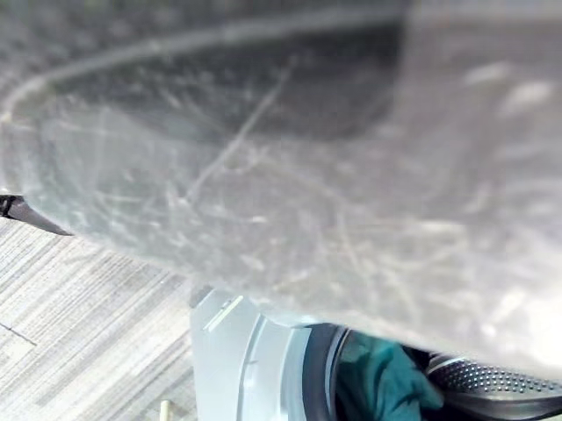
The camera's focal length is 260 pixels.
Prompt: Give me the range from the camera to the teal garment @ 379,386. I need it in cm.
Response: 29cm.

Prompt: What is the distance between the camera and the spot at pixel 429,47, in cm?
Response: 8cm.

Prompt: Report the depth value at the spot at pixel 298,120. I need it in cm.
Response: 10cm.

Prompt: Work out how far the spot at pixel 548,356 is from the teal garment @ 379,386. I need it in cm.
Response: 24cm.

